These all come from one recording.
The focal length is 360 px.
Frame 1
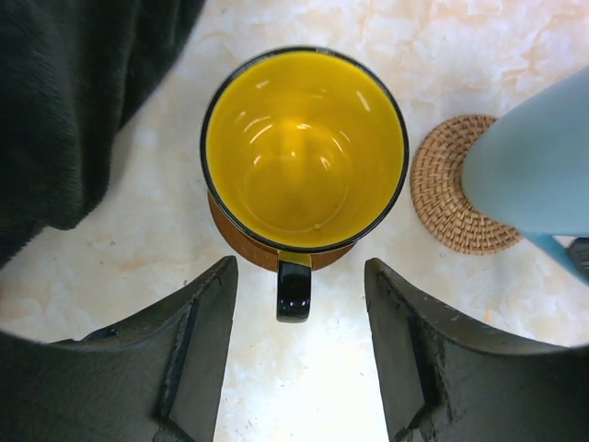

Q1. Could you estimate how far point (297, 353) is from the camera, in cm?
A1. 23.9 cm

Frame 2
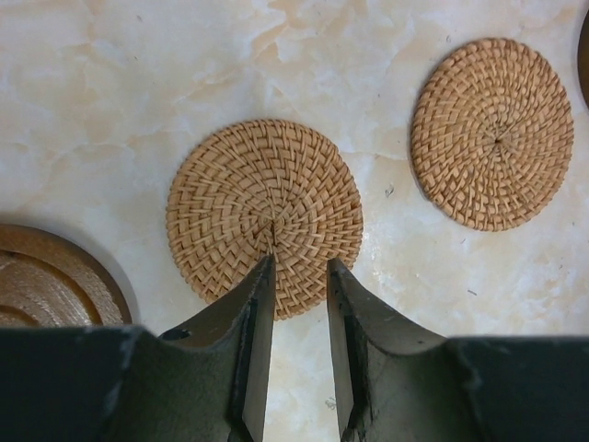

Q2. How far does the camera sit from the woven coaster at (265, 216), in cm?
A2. 17.5 cm

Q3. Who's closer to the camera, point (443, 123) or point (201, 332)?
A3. point (201, 332)

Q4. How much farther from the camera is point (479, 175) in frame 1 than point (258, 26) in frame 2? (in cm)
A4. 3.7 cm

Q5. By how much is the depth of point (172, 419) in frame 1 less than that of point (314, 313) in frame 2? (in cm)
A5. 11.5 cm

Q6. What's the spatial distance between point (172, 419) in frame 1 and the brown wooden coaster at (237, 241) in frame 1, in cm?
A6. 15.7 cm

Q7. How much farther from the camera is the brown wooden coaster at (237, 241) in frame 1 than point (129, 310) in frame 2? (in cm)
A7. 6.0 cm

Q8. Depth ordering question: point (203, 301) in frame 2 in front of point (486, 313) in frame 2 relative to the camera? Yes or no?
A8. yes

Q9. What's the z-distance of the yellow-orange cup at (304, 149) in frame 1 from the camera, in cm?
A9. 23.0 cm

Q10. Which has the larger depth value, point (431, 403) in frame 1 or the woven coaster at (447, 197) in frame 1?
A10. the woven coaster at (447, 197) in frame 1

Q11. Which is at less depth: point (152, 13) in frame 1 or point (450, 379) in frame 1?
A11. point (450, 379) in frame 1

